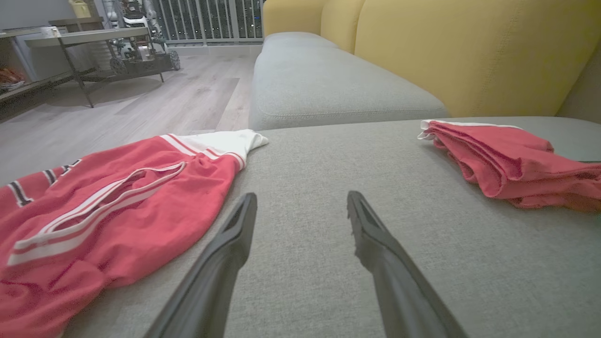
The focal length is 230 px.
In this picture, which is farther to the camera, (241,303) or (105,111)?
(105,111)

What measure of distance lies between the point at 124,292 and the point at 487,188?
330mm

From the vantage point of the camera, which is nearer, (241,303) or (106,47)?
(241,303)

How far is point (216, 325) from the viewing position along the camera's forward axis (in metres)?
0.061

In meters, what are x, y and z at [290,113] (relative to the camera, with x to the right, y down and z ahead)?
(-0.026, -0.165, 0.574)

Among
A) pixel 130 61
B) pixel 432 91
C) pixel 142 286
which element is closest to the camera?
pixel 142 286

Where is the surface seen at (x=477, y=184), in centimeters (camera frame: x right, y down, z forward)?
(20.0, 0.6, 25.5)

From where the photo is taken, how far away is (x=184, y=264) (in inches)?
7.26

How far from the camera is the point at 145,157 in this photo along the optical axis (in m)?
0.293

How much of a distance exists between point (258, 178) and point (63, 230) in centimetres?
17.2

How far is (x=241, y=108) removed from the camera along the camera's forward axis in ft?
5.177

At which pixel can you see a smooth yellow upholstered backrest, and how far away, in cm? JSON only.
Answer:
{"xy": [469, 51], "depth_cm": 60.0}

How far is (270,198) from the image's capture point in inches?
9.58

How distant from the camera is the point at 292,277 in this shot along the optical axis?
175mm

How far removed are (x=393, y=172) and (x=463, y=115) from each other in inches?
21.58

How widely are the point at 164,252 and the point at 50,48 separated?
8.789ft

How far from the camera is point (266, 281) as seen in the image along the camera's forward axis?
173mm

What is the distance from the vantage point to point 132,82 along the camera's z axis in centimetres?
216.8
